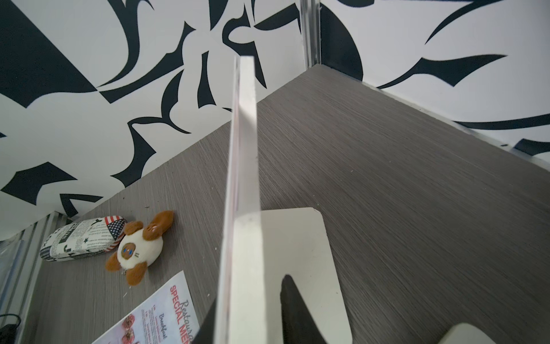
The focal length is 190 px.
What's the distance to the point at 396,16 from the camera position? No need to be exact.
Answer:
0.32m.
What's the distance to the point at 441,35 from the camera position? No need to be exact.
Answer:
0.28m.
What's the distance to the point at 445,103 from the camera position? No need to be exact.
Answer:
0.32m.
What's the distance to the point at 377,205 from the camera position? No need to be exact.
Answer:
0.26m.
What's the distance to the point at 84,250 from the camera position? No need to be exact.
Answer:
0.32m.
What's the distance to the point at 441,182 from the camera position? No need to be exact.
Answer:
0.26m.
